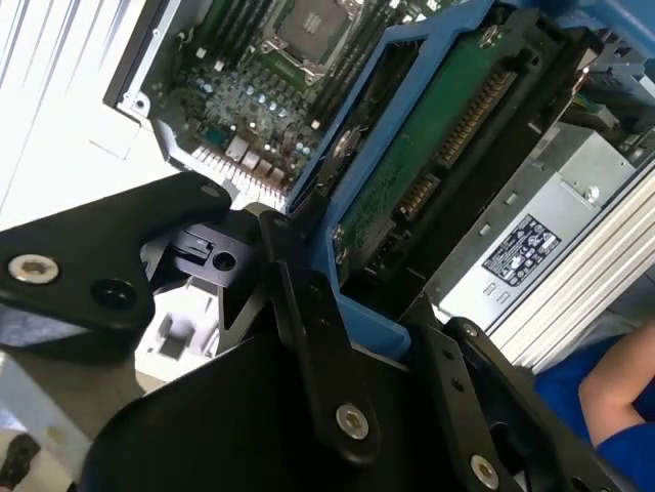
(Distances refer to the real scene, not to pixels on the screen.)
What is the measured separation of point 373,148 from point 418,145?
0.072ft

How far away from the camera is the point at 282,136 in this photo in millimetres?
464

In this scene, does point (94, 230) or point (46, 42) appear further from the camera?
point (46, 42)

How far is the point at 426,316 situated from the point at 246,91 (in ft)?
1.271

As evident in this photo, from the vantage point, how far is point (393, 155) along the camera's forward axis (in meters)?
0.128

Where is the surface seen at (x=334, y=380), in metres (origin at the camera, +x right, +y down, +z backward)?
(0.001, 0.025, -0.073)

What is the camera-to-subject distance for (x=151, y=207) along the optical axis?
0.305 feet

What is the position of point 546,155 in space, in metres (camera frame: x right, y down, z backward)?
(0.209, -0.084, -0.381)

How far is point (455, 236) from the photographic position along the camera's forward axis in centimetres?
11.4

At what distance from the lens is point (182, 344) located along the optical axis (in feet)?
1.960

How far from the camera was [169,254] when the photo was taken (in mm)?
107

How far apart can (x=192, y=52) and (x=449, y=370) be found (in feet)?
1.403

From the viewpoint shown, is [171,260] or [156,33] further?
[156,33]

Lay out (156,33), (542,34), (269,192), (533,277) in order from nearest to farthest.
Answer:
1. (542,34)
2. (156,33)
3. (533,277)
4. (269,192)

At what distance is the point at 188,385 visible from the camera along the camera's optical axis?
0.068 m

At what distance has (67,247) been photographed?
0.238 feet

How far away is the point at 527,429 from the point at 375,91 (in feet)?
0.442

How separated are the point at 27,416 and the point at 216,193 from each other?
2.59 inches

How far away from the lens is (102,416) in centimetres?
6.0

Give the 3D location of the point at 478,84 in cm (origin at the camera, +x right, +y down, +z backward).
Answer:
(4.0, -4.2, -10.6)

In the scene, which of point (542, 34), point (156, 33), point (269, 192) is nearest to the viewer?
point (542, 34)

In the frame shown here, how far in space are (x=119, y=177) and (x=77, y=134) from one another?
1.79 inches
